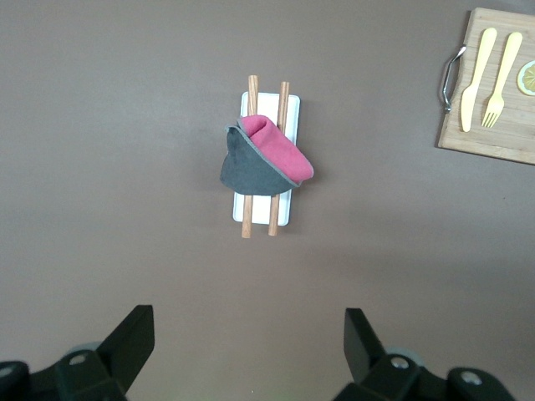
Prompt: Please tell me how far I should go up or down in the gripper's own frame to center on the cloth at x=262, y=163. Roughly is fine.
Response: 9 cm up.

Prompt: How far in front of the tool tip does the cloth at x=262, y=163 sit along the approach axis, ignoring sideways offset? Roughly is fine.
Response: Roughly 31 cm.

